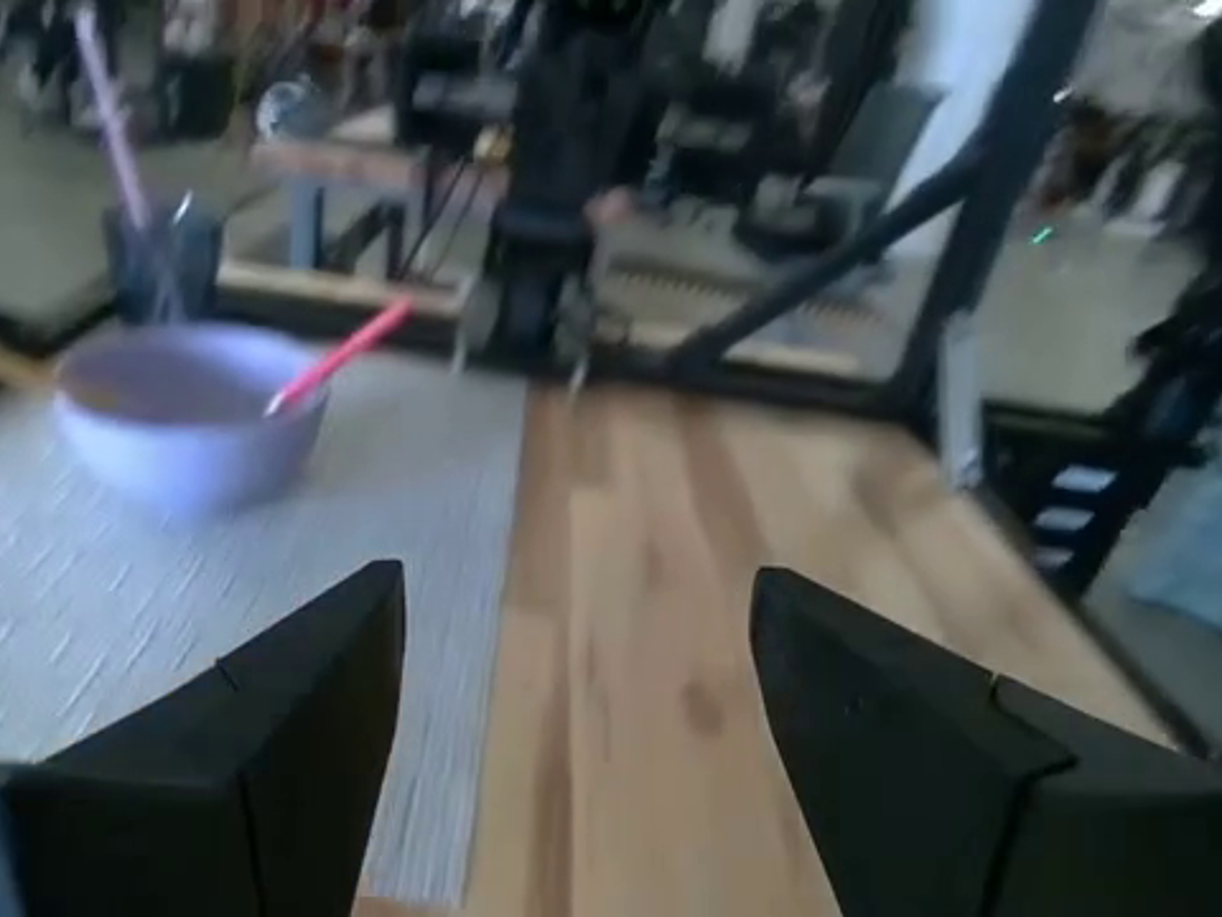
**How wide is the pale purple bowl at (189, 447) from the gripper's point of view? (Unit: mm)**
135 millimeters

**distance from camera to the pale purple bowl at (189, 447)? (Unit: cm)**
41.6 centimeters

